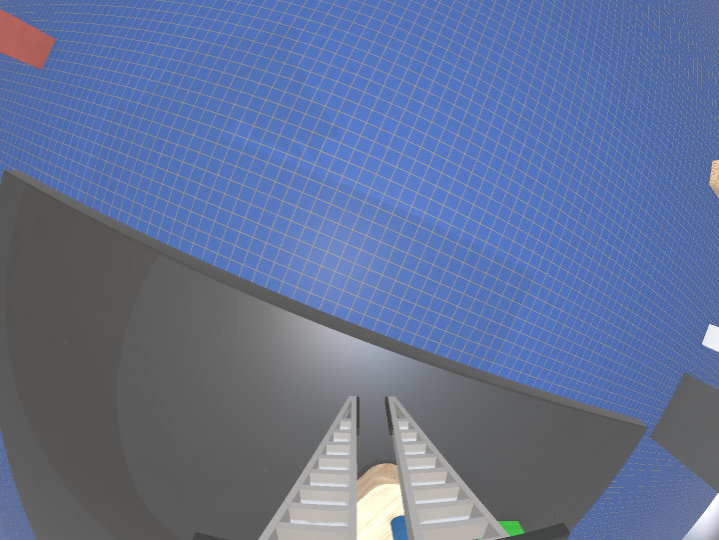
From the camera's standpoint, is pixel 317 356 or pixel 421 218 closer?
pixel 317 356

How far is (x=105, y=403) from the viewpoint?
25.0cm

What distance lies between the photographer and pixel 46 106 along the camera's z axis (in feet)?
2.52

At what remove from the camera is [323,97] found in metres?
0.85

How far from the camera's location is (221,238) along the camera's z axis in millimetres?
894

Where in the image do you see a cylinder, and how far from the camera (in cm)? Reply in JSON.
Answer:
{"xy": [398, 528], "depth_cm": 26.6}

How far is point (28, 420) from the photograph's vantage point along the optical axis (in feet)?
0.82

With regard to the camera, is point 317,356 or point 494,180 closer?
point 317,356

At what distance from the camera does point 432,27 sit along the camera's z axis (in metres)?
0.83

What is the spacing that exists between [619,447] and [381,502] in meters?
0.31

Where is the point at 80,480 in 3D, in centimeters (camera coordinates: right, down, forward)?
(-35.3, 26.6, 26.5)

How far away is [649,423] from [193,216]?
7.093 ft

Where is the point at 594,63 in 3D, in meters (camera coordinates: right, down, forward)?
(0.853, -0.748, 0.859)

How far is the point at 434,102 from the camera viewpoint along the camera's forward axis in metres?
0.87

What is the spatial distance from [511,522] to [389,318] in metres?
0.69

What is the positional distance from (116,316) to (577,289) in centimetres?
120.7

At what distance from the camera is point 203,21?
2.554 ft

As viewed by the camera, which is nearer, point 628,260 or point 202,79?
point 202,79
